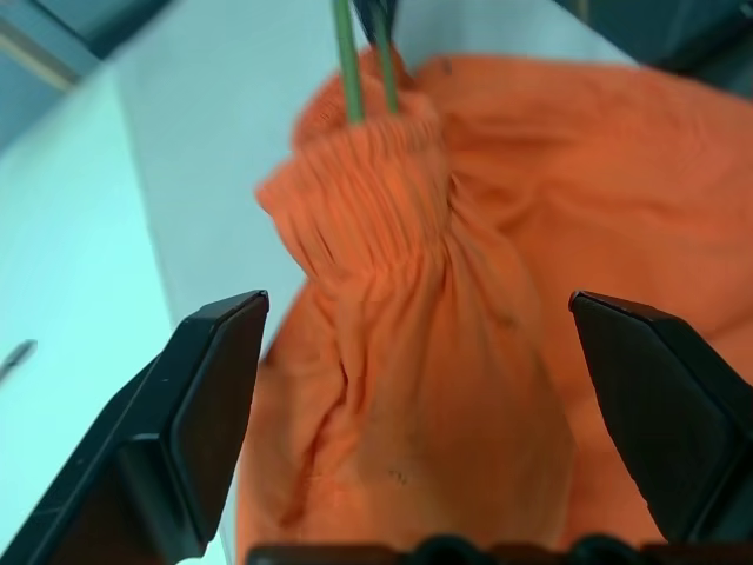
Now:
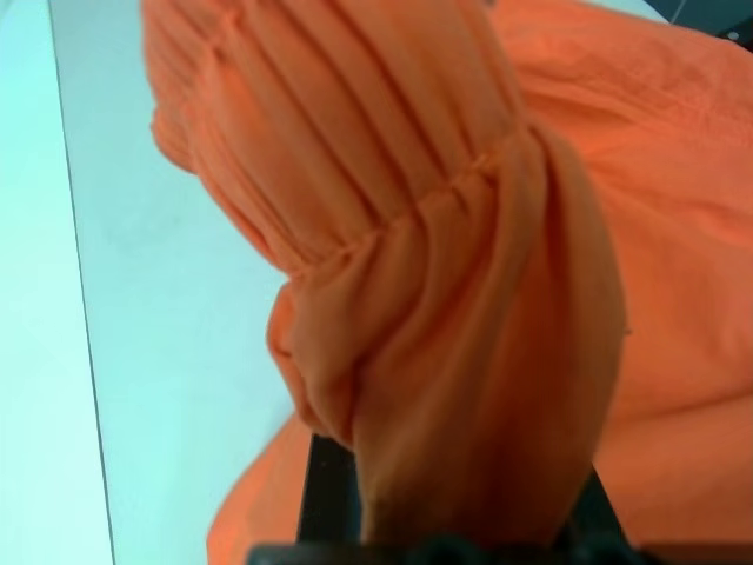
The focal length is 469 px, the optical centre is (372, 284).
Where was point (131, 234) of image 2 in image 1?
[200, 277]
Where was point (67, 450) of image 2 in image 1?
hidden
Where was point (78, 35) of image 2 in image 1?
[139, 121]
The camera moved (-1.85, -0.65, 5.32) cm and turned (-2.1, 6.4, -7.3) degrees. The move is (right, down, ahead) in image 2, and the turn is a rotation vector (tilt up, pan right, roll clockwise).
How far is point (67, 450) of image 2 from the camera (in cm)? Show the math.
In image 1: hidden, so can't triangulate
Estimated depth ≈ 26.1 cm
